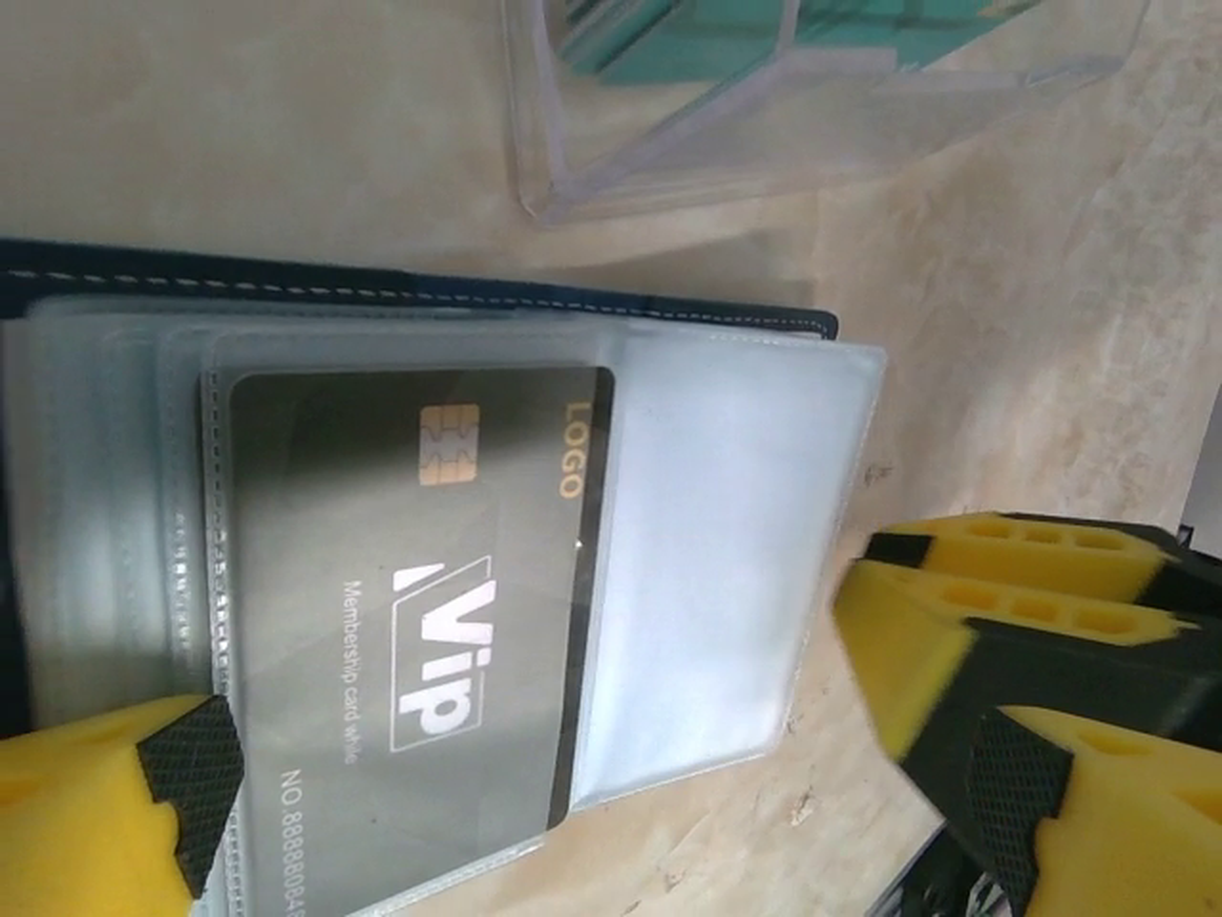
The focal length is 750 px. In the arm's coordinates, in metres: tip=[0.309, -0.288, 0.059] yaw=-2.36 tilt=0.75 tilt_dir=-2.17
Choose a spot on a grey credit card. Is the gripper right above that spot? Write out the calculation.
Grey credit card: pixel (413, 514)
Going straight down, the gripper lands at: (478, 647)
Gap right in the image ≈ -0.009 m
Gap up in the image ≈ 0.025 m
Image right, in the arm's axes = (cos(yaw), sin(yaw)) = (cos(-2.36), sin(-2.36)) = (-0.710, -0.704)
Image up, in the arm's axes = (-sin(yaw), cos(yaw)) = (0.704, -0.710)
Move = gap right × image right + gap up × image up = -0.009 × (-0.710, -0.704) + 0.025 × (0.704, -0.710) = (0.024, -0.011) m
Target = tip + move = (0.309, -0.288) + (0.024, -0.011) = (0.333, -0.299) m
Length of the move = √(0.024² + (-0.011)²) = 0.026 m
Lined up (within 0.02 m)? 0.026 ≥ 0.02, so no
